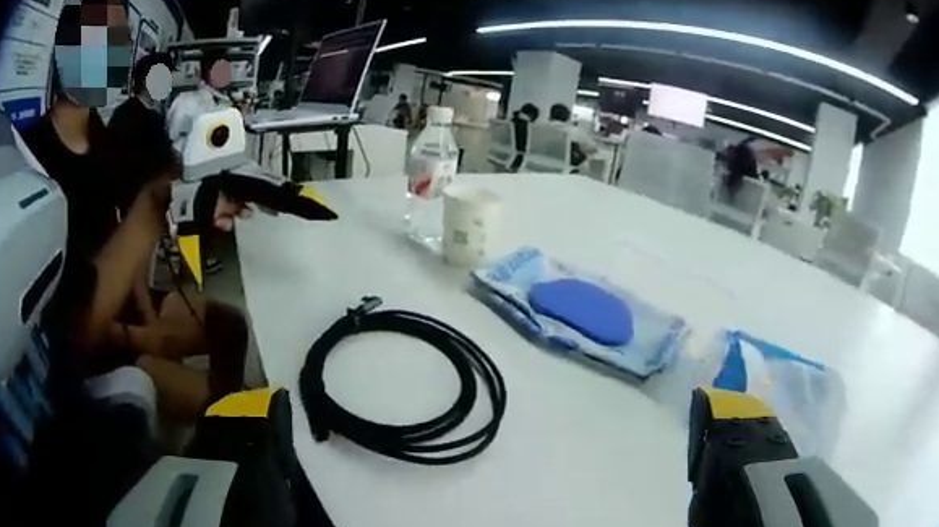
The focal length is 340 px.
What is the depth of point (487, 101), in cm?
502.6
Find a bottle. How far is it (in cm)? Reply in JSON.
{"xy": [432, 162], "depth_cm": 41.0}
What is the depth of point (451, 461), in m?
0.155
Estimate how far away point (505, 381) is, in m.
0.237
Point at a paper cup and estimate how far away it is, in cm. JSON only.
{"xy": [472, 209], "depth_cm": 37.2}
